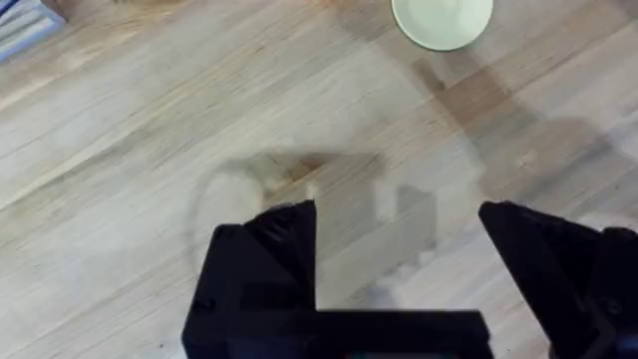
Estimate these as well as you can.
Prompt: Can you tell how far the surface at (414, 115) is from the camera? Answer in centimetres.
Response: It's roughly 41.0 cm from the lens.

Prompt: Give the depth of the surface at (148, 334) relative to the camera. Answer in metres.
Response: About 0.389 m from the camera.

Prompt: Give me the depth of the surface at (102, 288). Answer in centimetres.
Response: It's 38.8 cm away.

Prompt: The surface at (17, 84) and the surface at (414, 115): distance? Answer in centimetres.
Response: I get 43.4 cm.

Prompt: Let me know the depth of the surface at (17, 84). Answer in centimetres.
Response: Depth: 39.1 cm.

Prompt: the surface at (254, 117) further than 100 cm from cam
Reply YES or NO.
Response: NO

